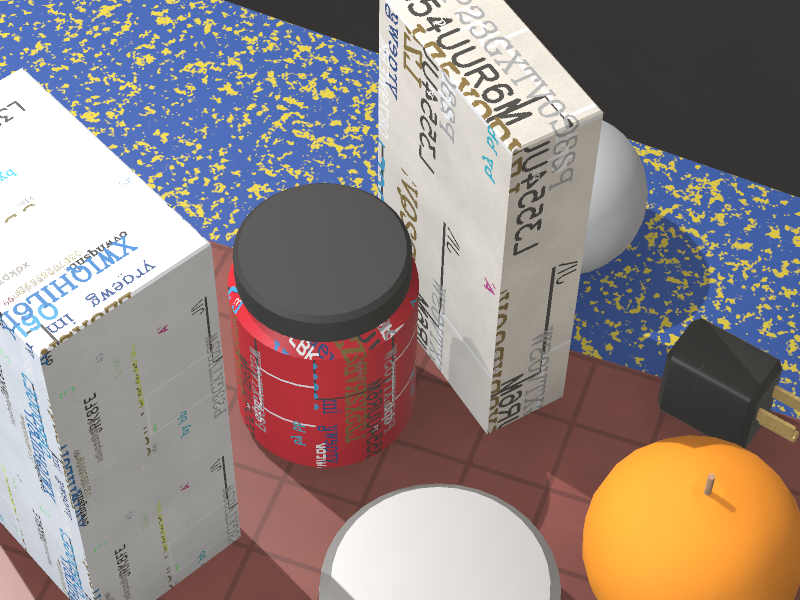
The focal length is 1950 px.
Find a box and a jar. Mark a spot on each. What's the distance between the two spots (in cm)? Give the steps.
Box: at (487, 194), depth ≈ 66.1 cm
Jar: at (324, 324), depth ≈ 67.5 cm
Difference in the image plane ≈ 7.1 cm
Depth difference = 67.5 - 66.1 = 1.4 cm
Straight-line distance = √(difference in the image plane² + depth difference²) = √(7.1² + 1.4²) = 7.2 cm
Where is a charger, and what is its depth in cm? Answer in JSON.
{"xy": [723, 386], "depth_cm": 73.2}
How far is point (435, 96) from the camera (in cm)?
66.5
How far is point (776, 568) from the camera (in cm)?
66.0
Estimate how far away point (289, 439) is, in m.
0.733
